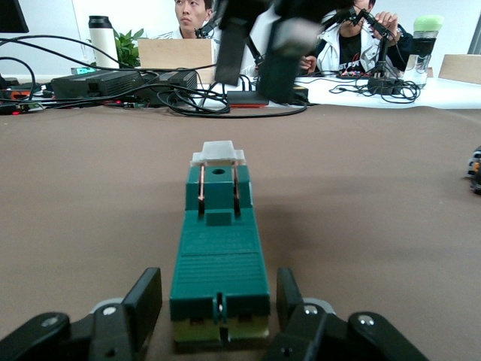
Prompt: What's the load switch seen at column 219, row 248's width, in millimetres?
Response: 43 mm

Prompt: what is distance of the load switch seen at column 219, row 248 to the camera
Answer in millimetres.
Response: 150 mm

